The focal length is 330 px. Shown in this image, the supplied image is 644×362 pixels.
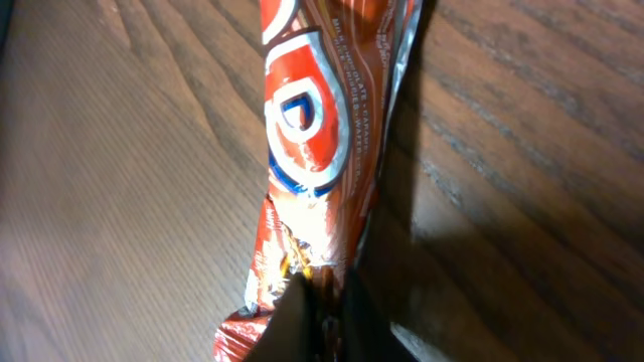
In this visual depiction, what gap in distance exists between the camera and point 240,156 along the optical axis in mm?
126

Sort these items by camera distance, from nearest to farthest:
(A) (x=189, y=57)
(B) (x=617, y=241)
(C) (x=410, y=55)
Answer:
(B) (x=617, y=241) → (C) (x=410, y=55) → (A) (x=189, y=57)

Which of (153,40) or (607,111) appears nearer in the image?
(607,111)

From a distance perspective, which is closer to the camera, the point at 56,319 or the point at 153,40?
the point at 153,40

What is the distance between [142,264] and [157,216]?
0.092ft

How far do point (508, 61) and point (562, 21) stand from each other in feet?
0.043

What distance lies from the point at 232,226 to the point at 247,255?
1.3 cm

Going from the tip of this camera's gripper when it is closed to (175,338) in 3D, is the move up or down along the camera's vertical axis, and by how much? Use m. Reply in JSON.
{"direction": "down", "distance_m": 0.038}

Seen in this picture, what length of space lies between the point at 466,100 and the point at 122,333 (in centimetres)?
19.5

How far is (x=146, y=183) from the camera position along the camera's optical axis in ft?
0.515

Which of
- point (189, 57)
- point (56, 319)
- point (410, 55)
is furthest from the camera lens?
point (56, 319)

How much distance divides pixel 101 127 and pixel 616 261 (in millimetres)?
218

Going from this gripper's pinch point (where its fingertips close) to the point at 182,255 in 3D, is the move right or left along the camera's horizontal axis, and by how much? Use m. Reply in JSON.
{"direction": "left", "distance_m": 0.060}

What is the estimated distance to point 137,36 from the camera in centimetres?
15.9

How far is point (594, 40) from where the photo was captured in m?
0.073

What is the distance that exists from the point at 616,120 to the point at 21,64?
324 mm

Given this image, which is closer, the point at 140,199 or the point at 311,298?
the point at 311,298

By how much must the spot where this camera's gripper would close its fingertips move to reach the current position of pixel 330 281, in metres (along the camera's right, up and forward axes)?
(0.003, 0.010, -0.014)

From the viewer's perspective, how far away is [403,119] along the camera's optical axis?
94 millimetres

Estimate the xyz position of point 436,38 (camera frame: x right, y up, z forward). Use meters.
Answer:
(0.032, 0.039, 0.089)

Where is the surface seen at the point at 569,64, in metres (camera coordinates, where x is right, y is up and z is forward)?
(0.058, 0.027, 0.075)

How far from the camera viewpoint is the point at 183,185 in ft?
0.470

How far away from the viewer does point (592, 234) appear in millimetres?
73

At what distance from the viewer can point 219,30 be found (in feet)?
0.428

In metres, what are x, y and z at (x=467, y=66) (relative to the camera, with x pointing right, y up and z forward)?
(0.039, 0.030, 0.085)

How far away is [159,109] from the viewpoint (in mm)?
151

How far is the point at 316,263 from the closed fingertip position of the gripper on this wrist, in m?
0.019
